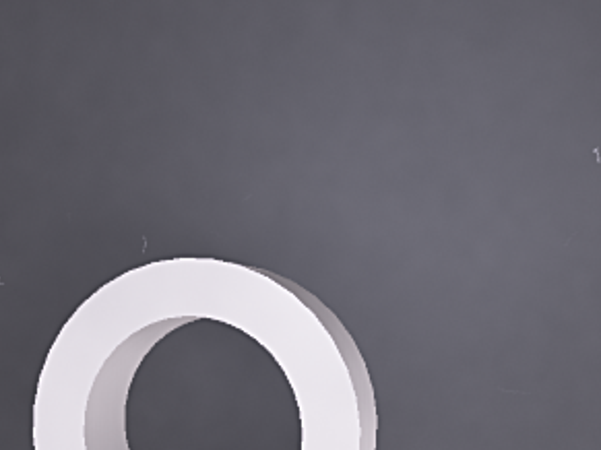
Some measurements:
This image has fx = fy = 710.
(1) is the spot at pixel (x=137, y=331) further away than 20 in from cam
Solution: No.
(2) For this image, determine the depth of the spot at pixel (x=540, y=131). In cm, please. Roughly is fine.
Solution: 23 cm.
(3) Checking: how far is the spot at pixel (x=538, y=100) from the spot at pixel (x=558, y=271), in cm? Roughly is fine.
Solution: 6 cm.
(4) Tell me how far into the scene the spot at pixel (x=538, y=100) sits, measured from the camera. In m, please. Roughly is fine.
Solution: 0.23 m.
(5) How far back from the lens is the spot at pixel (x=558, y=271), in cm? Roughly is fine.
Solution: 22 cm.
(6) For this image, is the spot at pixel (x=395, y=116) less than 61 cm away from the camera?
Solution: Yes.
